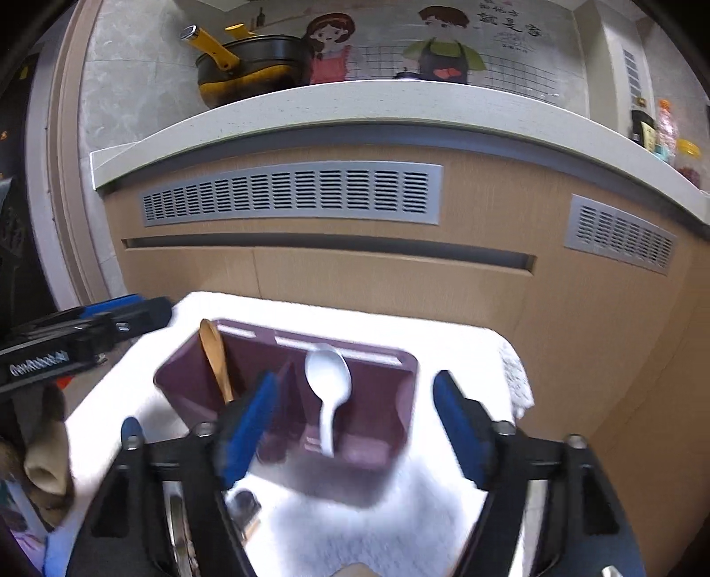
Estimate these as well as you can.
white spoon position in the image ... (329,382)
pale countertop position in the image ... (355,102)
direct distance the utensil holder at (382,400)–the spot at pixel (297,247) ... 29.0 cm.
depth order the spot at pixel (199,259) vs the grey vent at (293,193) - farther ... The spot at pixel (199,259).
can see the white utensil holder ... N.
